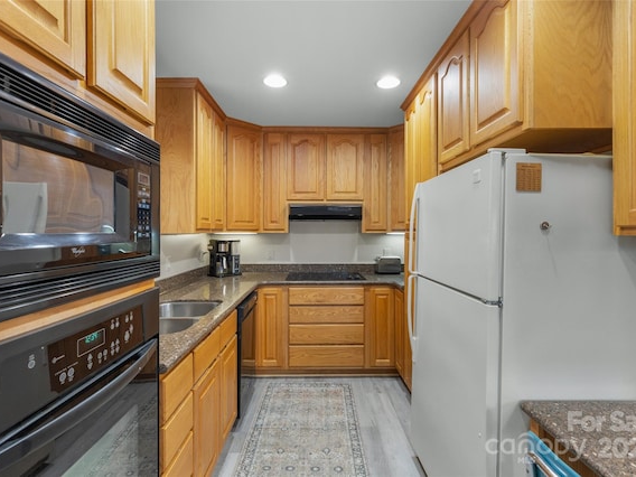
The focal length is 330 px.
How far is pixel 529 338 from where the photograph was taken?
112cm

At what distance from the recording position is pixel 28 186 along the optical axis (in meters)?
0.57

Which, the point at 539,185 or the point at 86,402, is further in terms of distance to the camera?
the point at 539,185

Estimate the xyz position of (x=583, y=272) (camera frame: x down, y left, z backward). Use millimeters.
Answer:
(117, -912, -1098)

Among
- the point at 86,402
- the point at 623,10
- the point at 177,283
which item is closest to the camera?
the point at 86,402

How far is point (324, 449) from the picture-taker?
2.02 metres

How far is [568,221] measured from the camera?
3.61 feet

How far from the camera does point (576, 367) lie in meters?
1.11

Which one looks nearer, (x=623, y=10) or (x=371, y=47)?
(x=623, y=10)

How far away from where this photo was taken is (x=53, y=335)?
0.61 meters

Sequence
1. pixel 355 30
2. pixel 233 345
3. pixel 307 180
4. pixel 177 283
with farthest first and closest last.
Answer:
pixel 307 180
pixel 177 283
pixel 233 345
pixel 355 30

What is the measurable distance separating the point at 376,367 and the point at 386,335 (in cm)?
32

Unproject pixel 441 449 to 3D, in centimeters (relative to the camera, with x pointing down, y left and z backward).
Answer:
(98, -57, -150)

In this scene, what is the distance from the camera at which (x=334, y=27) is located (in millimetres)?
1706

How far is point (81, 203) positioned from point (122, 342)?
0.37 m

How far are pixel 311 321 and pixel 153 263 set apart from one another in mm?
2218

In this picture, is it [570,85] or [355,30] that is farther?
[355,30]

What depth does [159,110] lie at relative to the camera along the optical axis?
7.61 ft

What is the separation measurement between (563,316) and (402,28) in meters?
1.56

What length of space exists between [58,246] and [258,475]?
1.78m

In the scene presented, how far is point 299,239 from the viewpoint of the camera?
370 cm

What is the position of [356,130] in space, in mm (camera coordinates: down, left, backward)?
(-1105, -398, -3326)

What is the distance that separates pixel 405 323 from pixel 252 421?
4.63 ft
